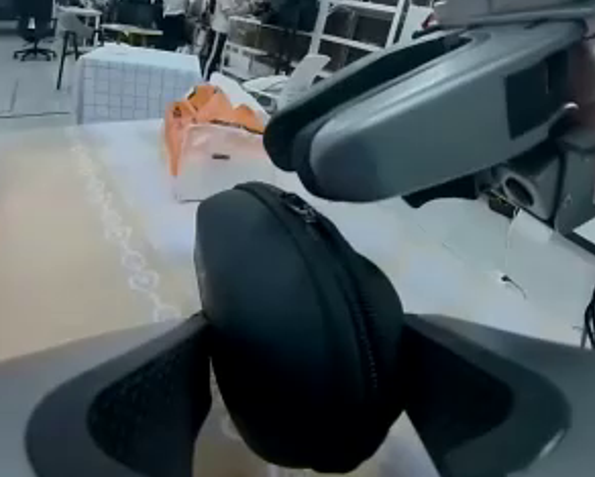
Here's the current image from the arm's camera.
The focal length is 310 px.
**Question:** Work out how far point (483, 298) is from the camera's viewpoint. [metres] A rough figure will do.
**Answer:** 0.25

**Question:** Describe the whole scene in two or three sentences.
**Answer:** A gripper holds a dark, rounded case with a zipper above a pale table with a decorative patterned strip. Farther along the table is an orange and white item, and a grey mechanical part reaches in from the upper right. The background shows a room with chairs, shelving and a table covered by a checked cloth.

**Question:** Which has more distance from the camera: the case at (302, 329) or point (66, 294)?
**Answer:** point (66, 294)

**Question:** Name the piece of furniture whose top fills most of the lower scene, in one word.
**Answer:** Table

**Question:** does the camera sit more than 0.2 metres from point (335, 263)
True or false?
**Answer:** false

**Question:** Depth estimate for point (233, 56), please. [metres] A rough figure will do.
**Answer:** 3.88

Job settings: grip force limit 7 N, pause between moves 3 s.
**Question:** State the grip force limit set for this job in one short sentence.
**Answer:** The grip force limit is 7 N.

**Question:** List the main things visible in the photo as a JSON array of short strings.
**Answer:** ["black zippered case", "gripper fingers", "grey mechanical arm part", "orange and white item", "table", "office chair", "white shelving"]

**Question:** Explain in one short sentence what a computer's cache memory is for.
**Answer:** Cache memory keeps frequently used data close to the processor so it can be reached quickly.

